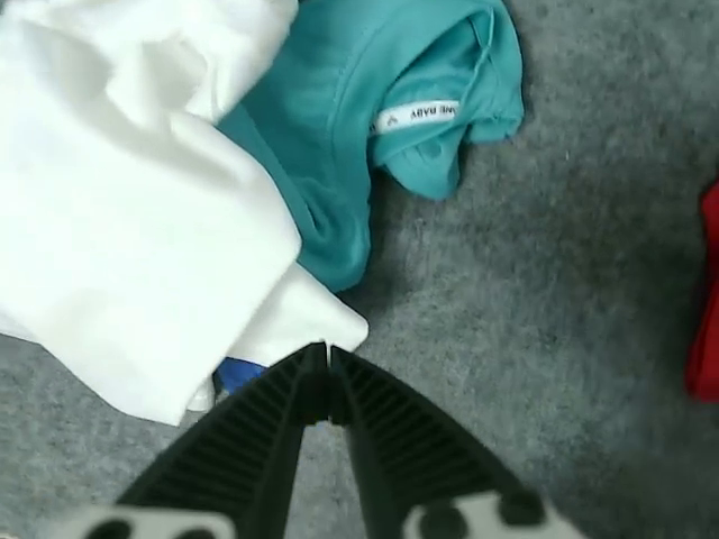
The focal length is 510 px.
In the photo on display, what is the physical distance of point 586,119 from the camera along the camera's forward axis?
0.260 meters

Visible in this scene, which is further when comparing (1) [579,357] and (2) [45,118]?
(1) [579,357]

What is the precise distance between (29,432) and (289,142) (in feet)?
0.770

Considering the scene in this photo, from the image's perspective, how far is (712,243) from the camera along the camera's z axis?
0.802 feet

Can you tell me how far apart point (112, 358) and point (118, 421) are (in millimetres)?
100

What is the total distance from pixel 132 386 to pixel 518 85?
0.729ft

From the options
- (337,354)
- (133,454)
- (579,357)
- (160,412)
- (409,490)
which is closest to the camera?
(409,490)

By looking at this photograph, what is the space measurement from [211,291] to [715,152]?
0.813ft

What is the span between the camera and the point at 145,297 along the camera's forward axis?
191 mm

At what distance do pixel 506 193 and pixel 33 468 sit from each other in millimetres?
312

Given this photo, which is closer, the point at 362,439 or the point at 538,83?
the point at 362,439

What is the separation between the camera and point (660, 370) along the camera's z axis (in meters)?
0.250

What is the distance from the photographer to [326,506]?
0.271 m

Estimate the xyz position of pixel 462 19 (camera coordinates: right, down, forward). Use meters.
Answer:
(0.047, -0.114, 0.232)

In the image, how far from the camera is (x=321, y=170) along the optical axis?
0.239 m

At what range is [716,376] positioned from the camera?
0.234 meters

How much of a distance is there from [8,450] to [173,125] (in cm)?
24.7

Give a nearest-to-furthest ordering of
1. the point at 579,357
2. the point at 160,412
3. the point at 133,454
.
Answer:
the point at 160,412, the point at 579,357, the point at 133,454

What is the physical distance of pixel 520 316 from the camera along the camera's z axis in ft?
0.855

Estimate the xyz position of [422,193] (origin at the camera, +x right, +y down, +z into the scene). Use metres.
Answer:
(0.032, -0.038, 0.250)

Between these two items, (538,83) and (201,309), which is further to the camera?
(538,83)

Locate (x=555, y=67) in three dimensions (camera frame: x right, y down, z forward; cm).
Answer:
(10.2, -10.5, 26.4)

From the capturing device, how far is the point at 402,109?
0.817 ft
